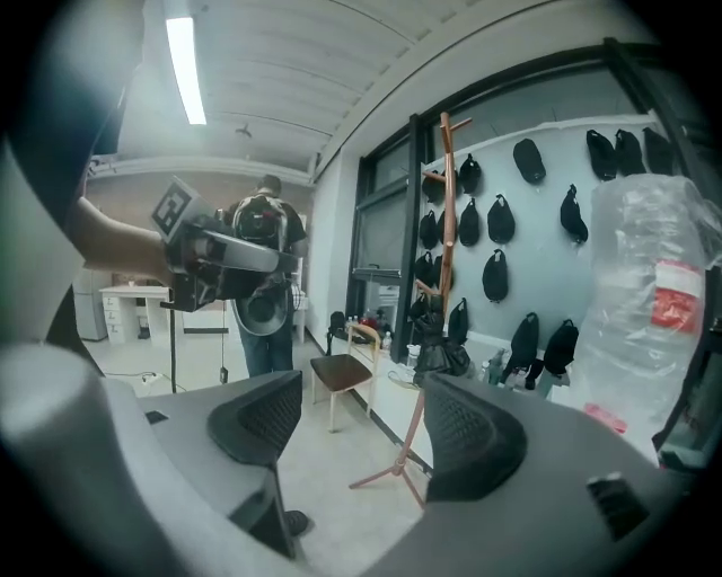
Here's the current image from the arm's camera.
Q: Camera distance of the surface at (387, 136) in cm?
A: 157
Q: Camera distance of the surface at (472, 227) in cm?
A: 85
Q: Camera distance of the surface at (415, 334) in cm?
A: 136
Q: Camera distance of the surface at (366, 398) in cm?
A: 119
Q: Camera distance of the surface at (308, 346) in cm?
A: 227
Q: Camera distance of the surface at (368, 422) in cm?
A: 108
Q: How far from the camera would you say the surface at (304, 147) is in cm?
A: 215
